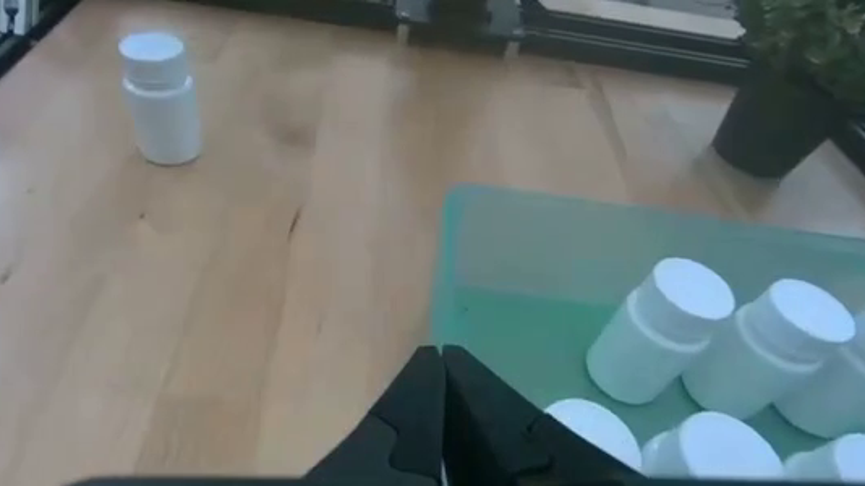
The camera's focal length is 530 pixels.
(1) If I poke the bottle at (666, 321) on its left side, will it slide toward the centre of the photo? Answer in JSON.
Solution: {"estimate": "no"}
(2) Which side of the bottle at (666, 321) do I nudge, right or left, so it ends up farther from the middle of the image? Answer in JSON.
Solution: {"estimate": "left"}
